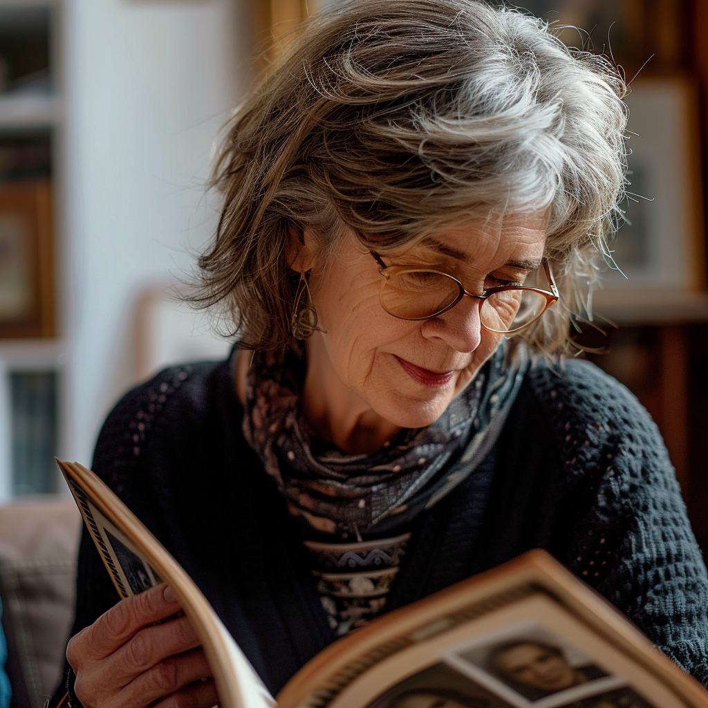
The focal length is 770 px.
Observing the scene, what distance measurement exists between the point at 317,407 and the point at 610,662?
0.66 m

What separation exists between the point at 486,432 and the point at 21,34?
2229mm

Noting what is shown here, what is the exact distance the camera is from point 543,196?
78 cm

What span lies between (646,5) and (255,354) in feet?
7.12

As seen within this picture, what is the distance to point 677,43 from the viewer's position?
8.43 feet

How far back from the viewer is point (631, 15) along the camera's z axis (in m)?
2.55

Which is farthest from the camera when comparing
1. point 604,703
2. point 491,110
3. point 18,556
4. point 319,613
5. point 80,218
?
point 80,218

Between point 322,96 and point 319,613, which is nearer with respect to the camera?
point 322,96

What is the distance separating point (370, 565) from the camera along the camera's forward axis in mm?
1019

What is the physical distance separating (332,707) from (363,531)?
18.7 inches

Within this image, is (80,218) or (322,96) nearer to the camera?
(322,96)

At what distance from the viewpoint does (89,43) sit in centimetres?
245

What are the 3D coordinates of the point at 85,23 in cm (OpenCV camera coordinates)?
(-85, -105, 243)

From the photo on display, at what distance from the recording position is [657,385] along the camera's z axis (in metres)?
2.69

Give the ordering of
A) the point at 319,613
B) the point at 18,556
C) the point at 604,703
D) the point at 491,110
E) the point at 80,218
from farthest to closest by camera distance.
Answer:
the point at 80,218
the point at 18,556
the point at 319,613
the point at 491,110
the point at 604,703

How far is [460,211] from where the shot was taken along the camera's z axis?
0.74 meters

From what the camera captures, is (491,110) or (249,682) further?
(491,110)

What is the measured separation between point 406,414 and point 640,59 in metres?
2.19

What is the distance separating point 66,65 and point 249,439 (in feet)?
5.85

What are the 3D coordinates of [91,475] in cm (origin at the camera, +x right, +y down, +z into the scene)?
(-22, 10, 64)

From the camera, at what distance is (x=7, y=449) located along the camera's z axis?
2.53 m

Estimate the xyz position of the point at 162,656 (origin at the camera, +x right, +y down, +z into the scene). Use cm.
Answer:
(-18, 29, 74)

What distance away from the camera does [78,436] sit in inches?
96.9
